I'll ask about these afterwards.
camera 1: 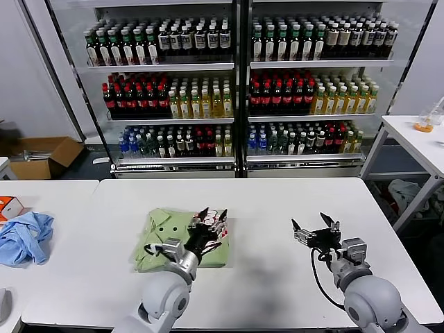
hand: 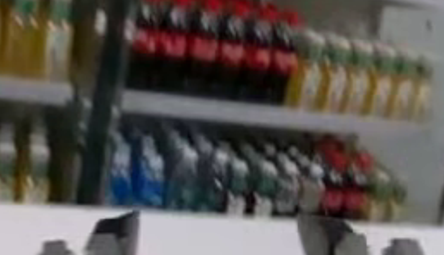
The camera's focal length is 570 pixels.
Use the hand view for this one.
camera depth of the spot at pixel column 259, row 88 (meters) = 1.40
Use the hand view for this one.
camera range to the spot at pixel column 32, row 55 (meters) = 1.17
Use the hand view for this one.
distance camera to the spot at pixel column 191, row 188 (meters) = 1.37
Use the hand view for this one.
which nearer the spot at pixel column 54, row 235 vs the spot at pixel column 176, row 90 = spot at pixel column 54, row 235
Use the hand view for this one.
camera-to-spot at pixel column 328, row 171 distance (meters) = 1.52
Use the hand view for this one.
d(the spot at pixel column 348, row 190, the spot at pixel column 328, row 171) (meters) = 0.08
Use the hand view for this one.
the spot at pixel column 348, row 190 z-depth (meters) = 1.53
